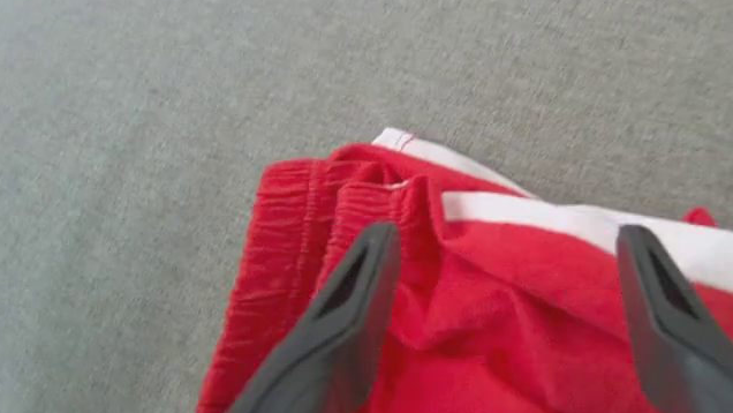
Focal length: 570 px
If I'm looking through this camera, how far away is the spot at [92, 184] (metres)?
0.300 m

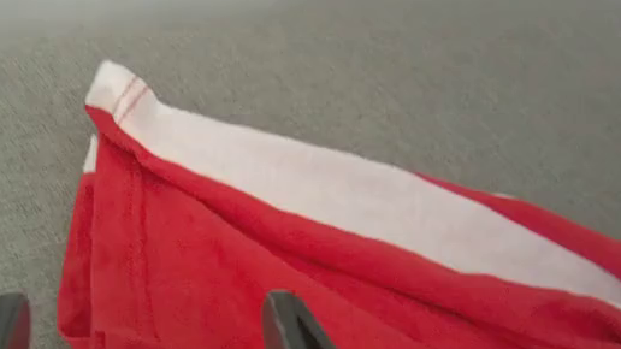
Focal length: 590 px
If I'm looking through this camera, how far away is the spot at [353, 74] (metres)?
0.339 m

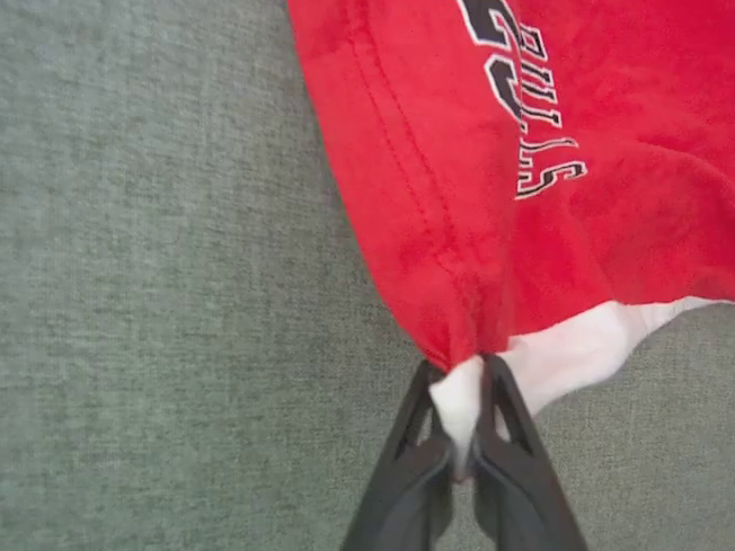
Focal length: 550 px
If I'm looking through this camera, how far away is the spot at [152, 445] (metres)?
0.130 m

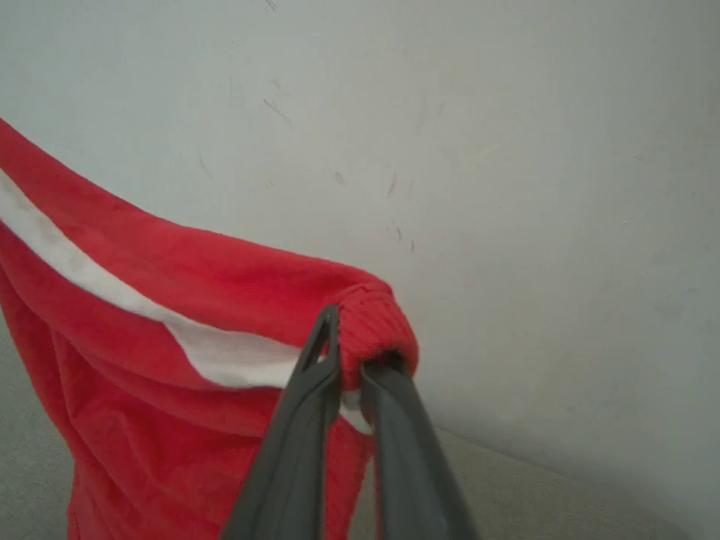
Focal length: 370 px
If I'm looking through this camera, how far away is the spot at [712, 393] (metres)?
0.366 m

